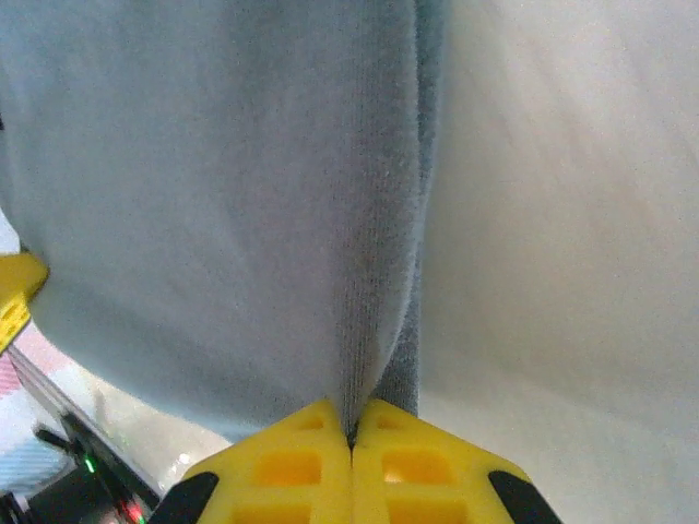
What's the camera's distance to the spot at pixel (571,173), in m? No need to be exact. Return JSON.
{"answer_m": 0.07}
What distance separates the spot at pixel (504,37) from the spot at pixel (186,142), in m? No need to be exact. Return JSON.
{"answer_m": 0.10}
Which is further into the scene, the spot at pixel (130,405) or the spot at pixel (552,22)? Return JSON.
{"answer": "spot at pixel (130,405)"}
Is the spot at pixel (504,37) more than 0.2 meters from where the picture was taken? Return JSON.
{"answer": false}
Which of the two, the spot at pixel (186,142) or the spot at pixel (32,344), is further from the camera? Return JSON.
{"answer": "spot at pixel (32,344)"}
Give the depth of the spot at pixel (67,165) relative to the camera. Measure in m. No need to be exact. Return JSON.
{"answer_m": 0.19}
